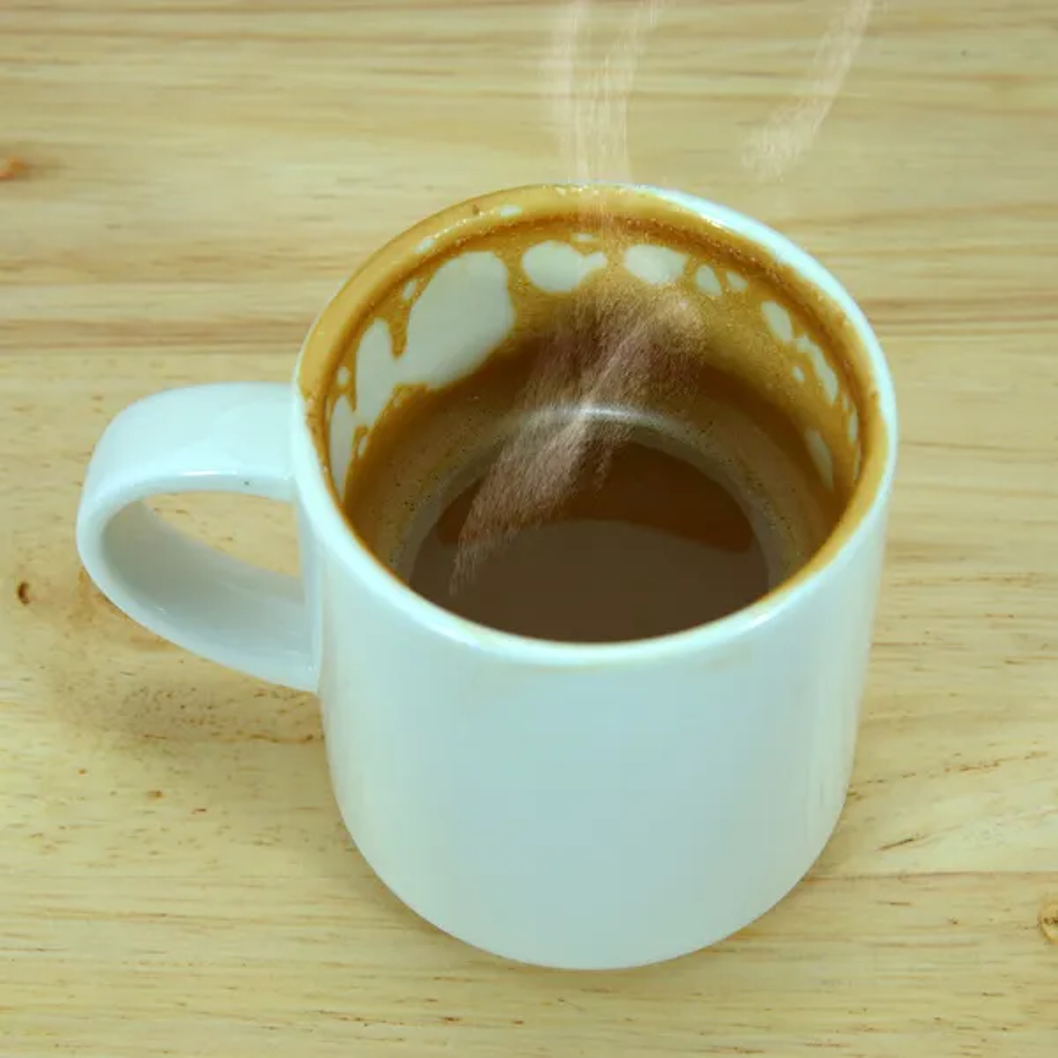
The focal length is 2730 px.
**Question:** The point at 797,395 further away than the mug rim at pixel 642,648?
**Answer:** yes

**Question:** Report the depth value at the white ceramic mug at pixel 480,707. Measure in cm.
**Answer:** ~36.2 cm

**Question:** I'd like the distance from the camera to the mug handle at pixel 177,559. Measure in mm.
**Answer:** ~416 mm

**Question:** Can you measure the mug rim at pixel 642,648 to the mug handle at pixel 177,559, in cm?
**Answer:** ~9.5 cm

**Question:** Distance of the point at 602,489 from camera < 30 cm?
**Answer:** no

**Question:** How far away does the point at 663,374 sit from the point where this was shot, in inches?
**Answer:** ~17.6 in

